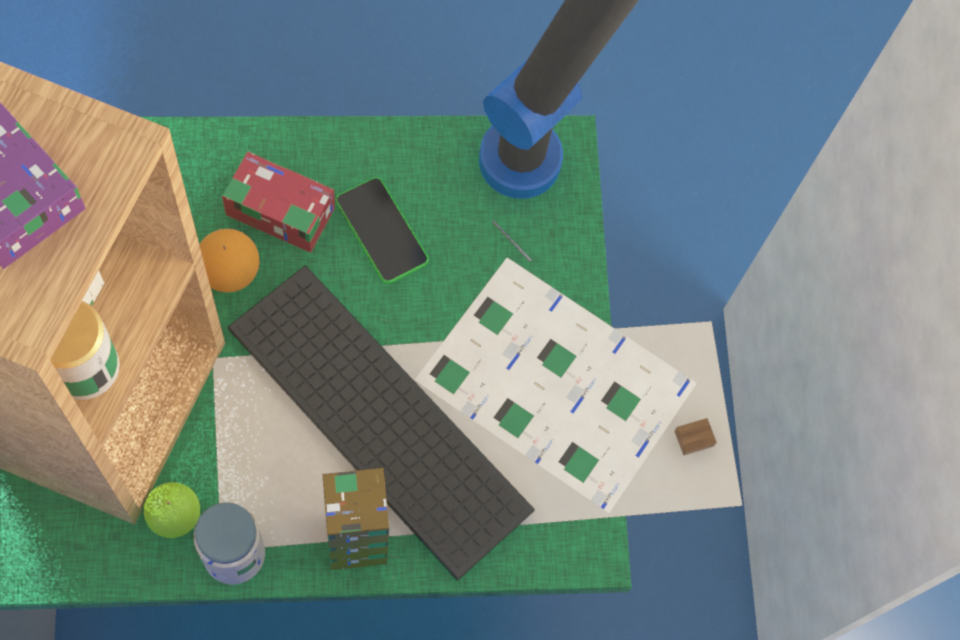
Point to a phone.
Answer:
(382, 230)

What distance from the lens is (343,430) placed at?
1866 millimetres

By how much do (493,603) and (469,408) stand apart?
79.6 centimetres

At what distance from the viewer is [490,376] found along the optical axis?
192.2cm

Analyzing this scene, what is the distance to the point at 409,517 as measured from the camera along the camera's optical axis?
1.84m

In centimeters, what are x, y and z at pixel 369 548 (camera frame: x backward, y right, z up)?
(-172.9, -12.7, -26.3)

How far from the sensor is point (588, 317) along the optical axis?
77.17 inches

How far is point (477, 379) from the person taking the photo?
6.297ft

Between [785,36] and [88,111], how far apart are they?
6.500 ft

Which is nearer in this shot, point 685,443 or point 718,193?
point 685,443

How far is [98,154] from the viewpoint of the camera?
1.36m

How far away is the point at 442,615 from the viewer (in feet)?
8.50

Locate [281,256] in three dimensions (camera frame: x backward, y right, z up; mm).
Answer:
(-1961, -259, 83)

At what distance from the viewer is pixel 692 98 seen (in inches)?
117.56

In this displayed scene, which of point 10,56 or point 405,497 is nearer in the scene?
point 405,497

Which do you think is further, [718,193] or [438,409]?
[718,193]

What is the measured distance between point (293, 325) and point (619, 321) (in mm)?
1025

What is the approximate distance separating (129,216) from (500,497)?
1.905ft

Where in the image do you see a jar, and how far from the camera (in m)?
[229, 543], 1.697 m
